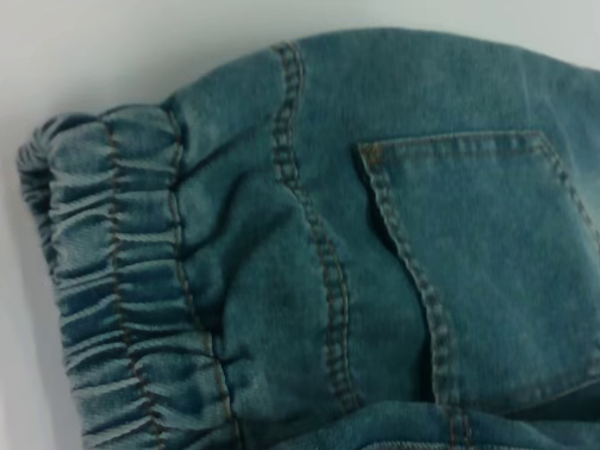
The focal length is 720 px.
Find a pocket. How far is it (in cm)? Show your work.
Location: (504, 252)
Endpoints: (461, 135), (545, 400)
Span in pixels = sqrt((545 - 461)^2 + (400 - 135)^2) = 278 px
Real span: about 10.9 cm
Distance from the camera = focal length * real span / span in pixels = 720 * 10.9 / 278 = 28.2 cm
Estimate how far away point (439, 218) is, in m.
0.27
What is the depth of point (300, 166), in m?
0.24
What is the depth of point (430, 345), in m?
0.26
